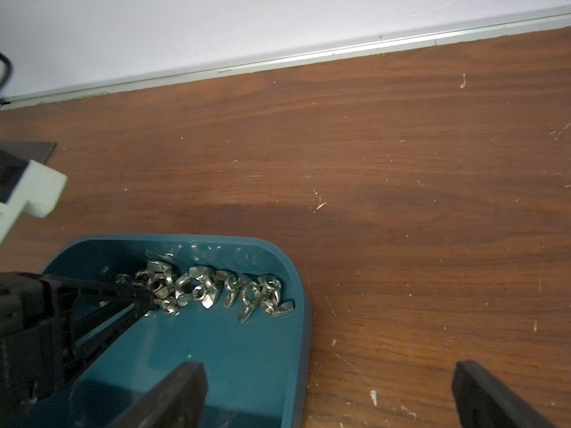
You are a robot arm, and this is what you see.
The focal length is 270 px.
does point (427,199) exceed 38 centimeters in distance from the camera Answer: No.
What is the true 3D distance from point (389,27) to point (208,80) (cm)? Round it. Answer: 27 centimeters.
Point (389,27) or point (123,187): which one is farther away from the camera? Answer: Point (123,187).
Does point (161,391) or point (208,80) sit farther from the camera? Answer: Point (208,80).
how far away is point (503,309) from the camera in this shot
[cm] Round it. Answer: 19 centimeters.
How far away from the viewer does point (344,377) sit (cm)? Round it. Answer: 20 centimeters.
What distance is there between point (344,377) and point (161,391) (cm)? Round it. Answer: 16 centimeters.
